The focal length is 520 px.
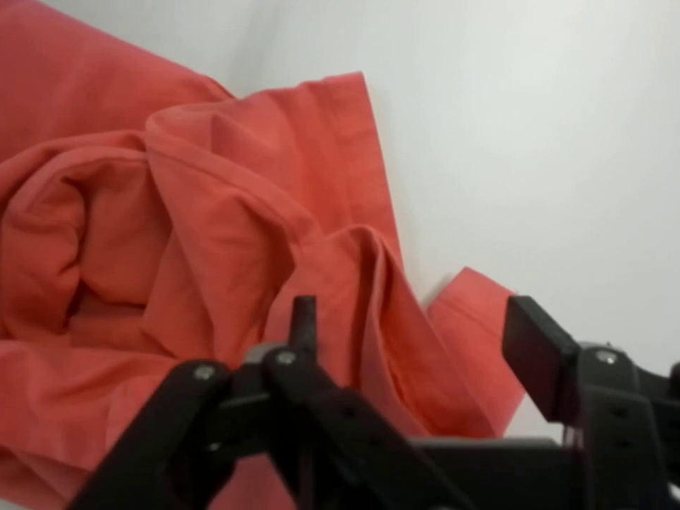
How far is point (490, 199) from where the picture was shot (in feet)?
0.832

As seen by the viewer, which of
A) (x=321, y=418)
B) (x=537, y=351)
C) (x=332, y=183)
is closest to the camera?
(x=321, y=418)

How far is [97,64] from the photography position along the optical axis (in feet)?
0.802

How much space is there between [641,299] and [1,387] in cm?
27.6

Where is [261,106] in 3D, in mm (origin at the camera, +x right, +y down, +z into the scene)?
(-36, -69, 239)

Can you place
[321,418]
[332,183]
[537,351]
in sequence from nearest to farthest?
[321,418] → [537,351] → [332,183]

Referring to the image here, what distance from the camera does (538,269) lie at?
0.254 metres

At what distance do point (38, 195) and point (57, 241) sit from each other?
0.022 m

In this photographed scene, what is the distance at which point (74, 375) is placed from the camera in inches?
7.57

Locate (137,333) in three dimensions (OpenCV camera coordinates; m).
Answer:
(-0.091, 0.035, 0.228)

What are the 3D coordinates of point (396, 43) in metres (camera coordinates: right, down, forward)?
(0.027, -0.102, 0.253)

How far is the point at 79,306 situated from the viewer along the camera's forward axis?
0.774ft

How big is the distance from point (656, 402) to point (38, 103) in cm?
26.7

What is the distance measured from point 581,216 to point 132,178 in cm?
20.8

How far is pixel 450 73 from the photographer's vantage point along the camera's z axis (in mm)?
253

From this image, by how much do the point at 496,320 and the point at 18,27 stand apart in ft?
0.873

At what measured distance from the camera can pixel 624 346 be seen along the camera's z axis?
0.254m

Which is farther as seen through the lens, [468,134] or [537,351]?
[468,134]

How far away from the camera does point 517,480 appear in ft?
0.290

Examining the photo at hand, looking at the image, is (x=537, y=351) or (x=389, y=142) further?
(x=389, y=142)

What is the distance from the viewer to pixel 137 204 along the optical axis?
228mm

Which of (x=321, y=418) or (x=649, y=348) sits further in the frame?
(x=649, y=348)

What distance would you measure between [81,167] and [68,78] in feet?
0.183
